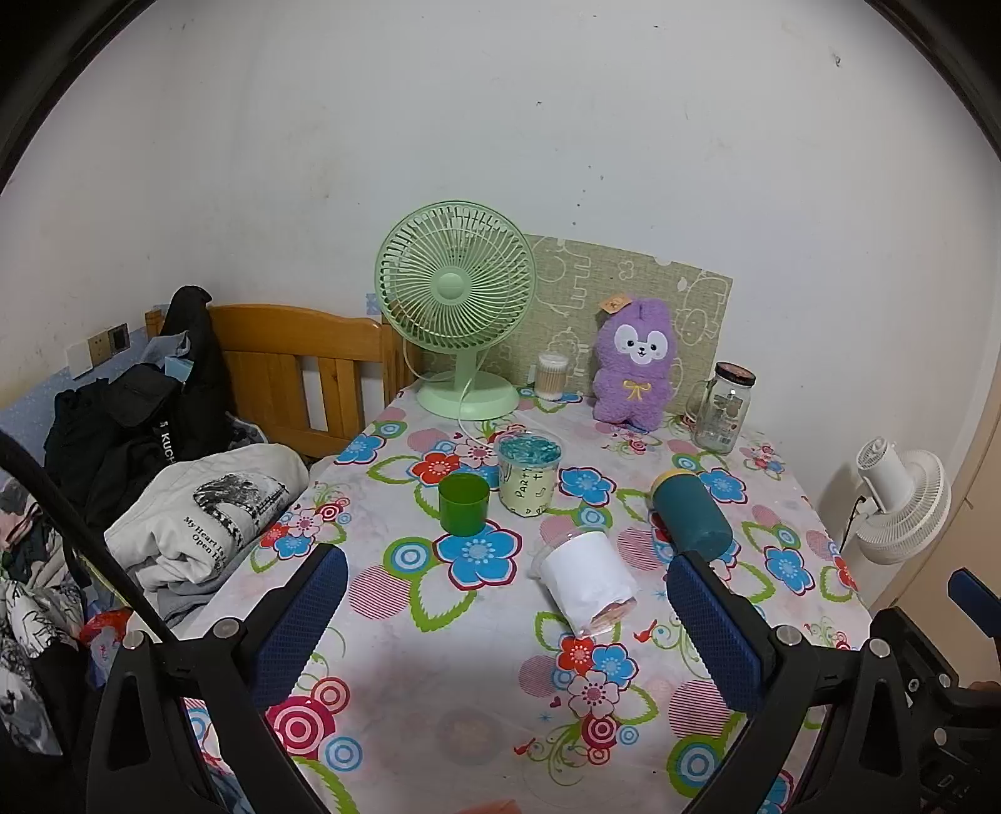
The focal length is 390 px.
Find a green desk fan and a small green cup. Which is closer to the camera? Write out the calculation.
Green desk fan: at (457, 307), depth ~ 47.6 cm
Small green cup: at (463, 503), depth ~ 39.4 cm
Depths: 39.4 < 47.6
Answer: small green cup
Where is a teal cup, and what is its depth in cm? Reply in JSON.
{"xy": [692, 512], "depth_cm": 36.6}
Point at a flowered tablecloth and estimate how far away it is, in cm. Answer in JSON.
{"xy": [438, 658], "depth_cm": 26.1}
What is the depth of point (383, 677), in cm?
23.8
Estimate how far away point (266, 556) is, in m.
0.316
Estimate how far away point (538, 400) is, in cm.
68.8
